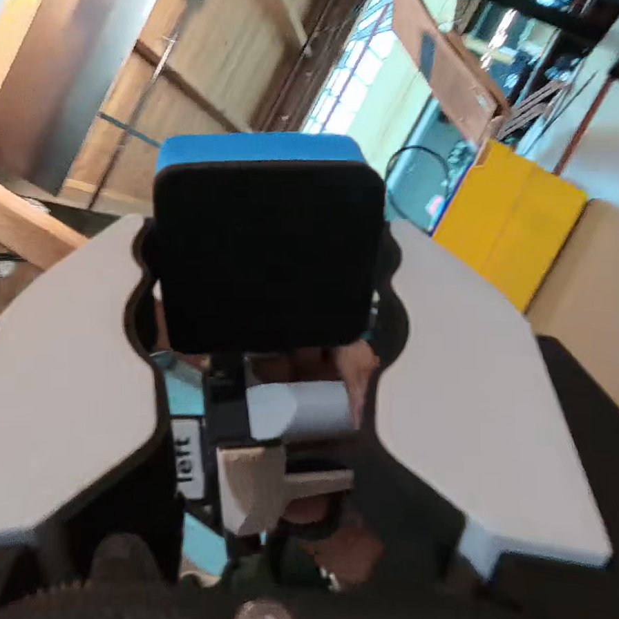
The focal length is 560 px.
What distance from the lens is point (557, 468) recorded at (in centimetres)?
7.6

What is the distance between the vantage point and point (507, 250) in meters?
0.506

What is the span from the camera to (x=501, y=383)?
0.087m

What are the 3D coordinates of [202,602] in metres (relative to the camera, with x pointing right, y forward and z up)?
(-0.011, 0.056, -0.027)

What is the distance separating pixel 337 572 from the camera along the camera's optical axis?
271 millimetres

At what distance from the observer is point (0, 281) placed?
13.081 ft

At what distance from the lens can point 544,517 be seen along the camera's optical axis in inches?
2.77

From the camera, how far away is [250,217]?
119 millimetres

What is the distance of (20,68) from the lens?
7.833 ft

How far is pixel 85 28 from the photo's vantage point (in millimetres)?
2339
